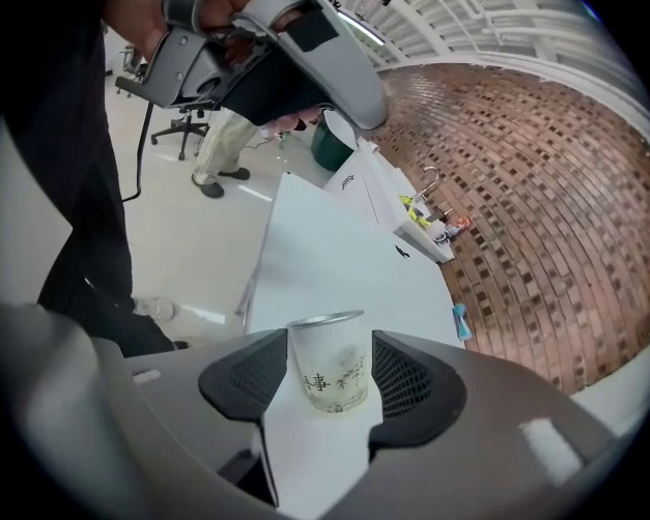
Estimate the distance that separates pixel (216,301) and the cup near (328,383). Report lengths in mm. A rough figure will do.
874 mm
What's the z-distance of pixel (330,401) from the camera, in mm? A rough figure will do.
113 mm
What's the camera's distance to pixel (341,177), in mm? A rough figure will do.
1199 mm
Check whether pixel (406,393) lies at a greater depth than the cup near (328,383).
No
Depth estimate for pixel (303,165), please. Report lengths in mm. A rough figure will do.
1956 mm
